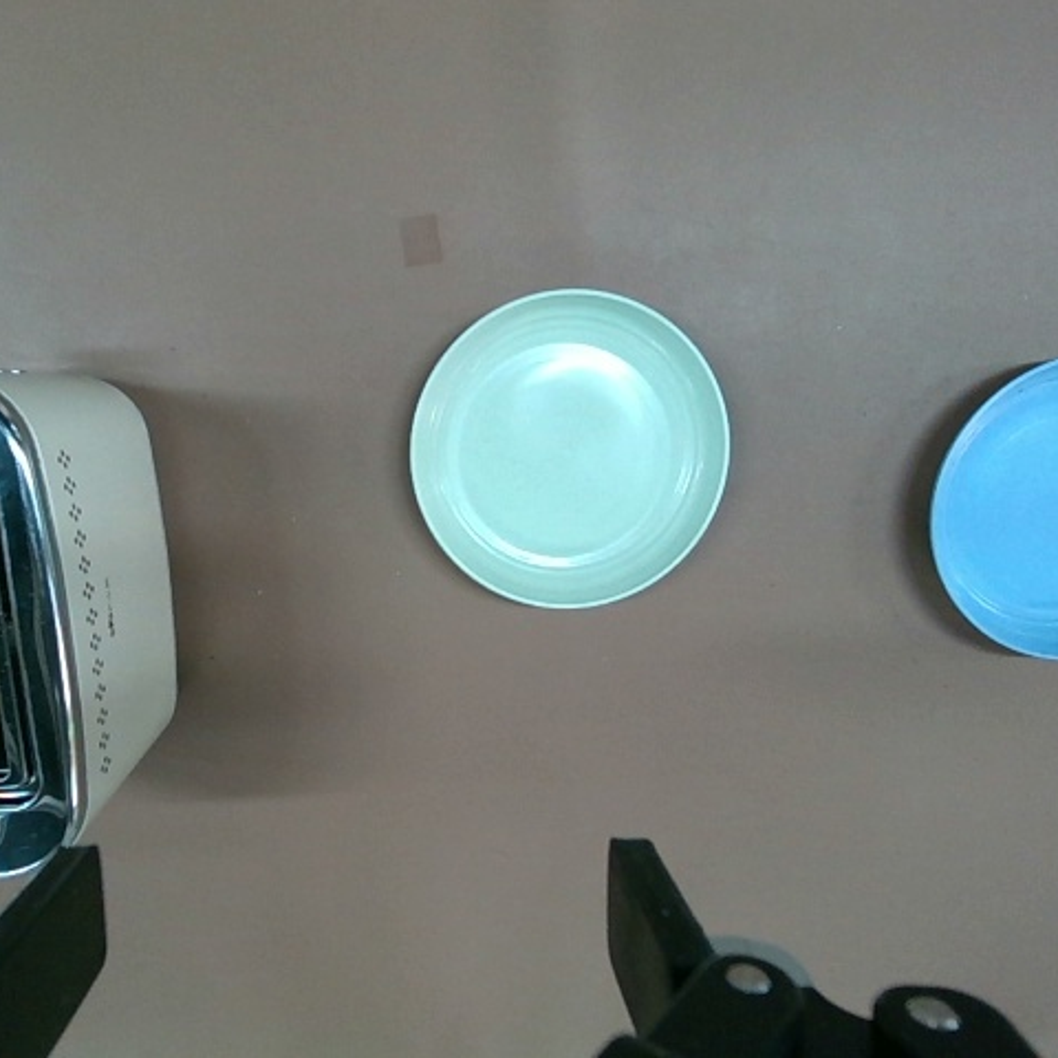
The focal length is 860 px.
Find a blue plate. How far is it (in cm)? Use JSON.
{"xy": [1037, 508], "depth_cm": 55.2}
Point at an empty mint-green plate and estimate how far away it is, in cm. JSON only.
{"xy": [567, 450], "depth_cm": 54.9}
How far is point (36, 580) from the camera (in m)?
0.389
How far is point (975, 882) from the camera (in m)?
0.603
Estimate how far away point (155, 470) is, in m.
0.557
